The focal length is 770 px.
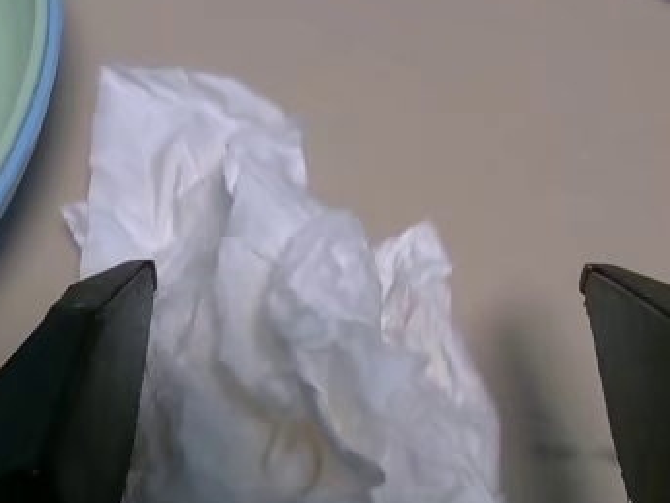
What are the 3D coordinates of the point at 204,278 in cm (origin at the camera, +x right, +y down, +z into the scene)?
(-2.2, 0.4, 12.7)

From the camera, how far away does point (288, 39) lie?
181mm

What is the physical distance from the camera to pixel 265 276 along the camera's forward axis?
12.7 centimetres

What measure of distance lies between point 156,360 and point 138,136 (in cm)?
5.1

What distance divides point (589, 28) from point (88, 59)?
0.123 metres

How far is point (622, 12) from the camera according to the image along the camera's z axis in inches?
7.71

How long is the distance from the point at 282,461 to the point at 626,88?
0.407 ft

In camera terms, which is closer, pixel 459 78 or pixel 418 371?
pixel 418 371

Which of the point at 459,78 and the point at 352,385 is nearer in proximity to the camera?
the point at 352,385

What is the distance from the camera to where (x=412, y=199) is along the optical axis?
0.161 m

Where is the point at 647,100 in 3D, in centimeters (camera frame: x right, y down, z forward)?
(7.3, -3.6, 18.1)

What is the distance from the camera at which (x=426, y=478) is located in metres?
0.120

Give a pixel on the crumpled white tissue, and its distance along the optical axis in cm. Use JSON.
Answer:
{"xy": [280, 362], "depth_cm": 11.6}

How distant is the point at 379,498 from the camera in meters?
0.117

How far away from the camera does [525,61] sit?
0.604ft

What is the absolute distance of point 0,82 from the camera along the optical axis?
148 millimetres

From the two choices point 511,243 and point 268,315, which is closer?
point 268,315

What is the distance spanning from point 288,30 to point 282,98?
0.072 feet

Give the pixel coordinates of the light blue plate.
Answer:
(41,98)
